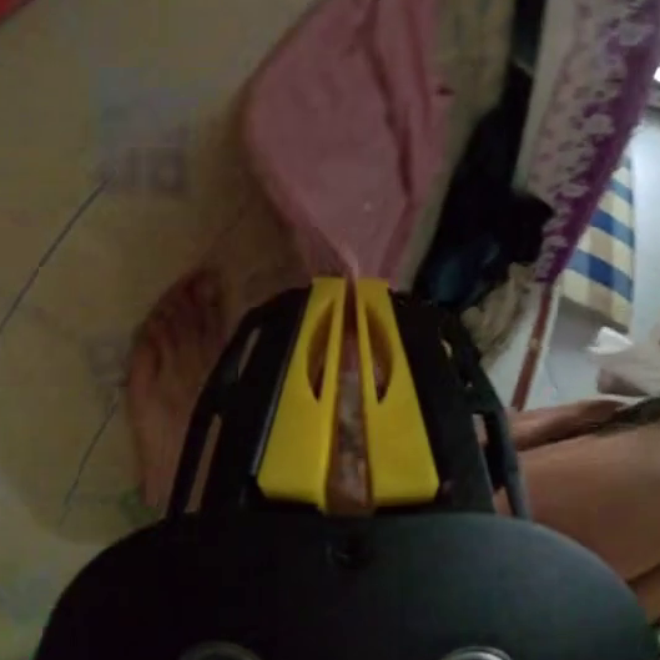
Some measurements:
[request] checking depth order, the surface at (518, 184) or the surface at (437, 250) nearer the camera?
[reply] the surface at (437, 250)
[request] Distance of the surface at (614, 122) from the lens (cm)? Roughly is fine.
[reply] roughly 73 centimetres
[request] What distance is there between the surface at (614, 122) and the surface at (545, 312) (cm)? Roughly is fine.
[reply] roughly 88 centimetres
[request] Would you say the surface at (545, 312) lies more than 330 centimetres from where the camera is? Yes or no?
[reply] no
[request] How far away from the viewer does the surface at (198, 63) sit (cm)? Roughly is fine.
[reply] roughly 18 centimetres
[request] How far away does the surface at (307, 20) sit from the point where this was shot (cm)? Roughly is fine.
[reply] roughly 23 centimetres
